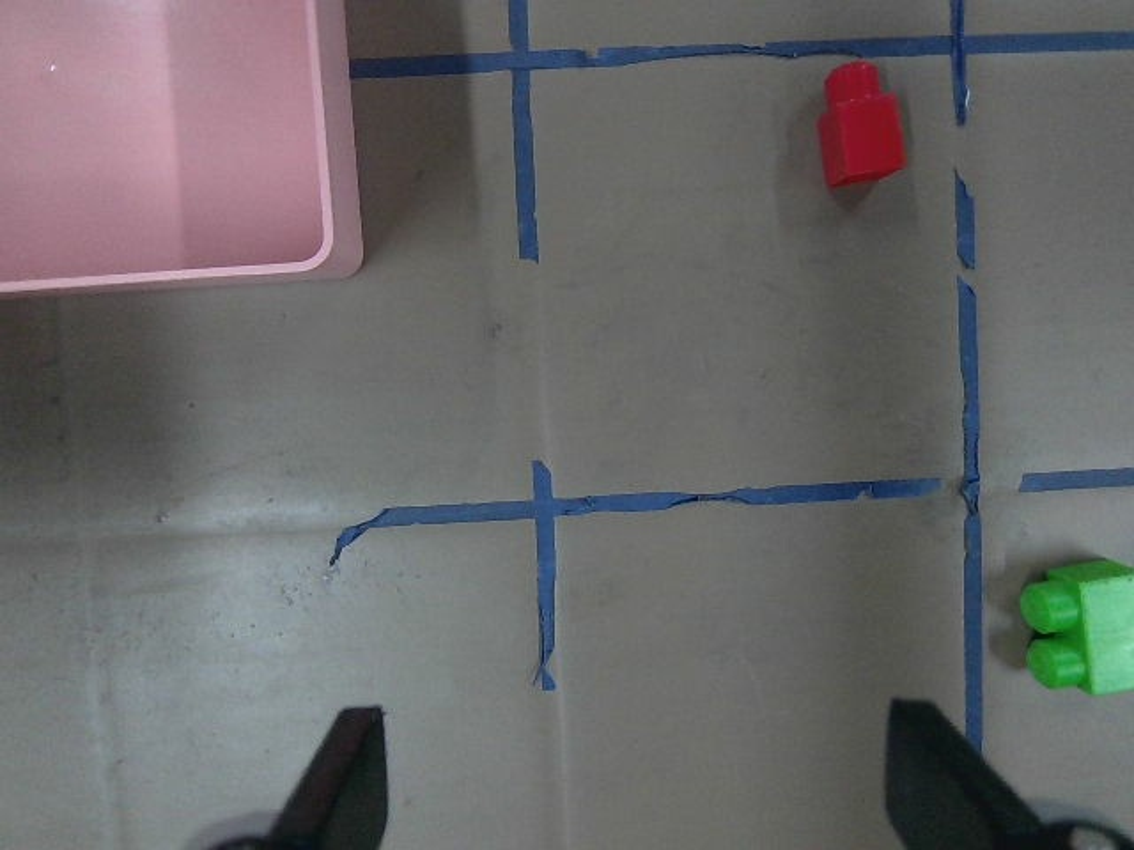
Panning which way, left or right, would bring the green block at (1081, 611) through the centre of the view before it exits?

Right

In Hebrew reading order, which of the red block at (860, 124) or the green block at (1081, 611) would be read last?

The red block

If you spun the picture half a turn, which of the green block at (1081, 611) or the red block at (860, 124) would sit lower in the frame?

The red block

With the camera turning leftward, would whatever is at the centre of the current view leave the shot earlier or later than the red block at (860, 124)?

Later

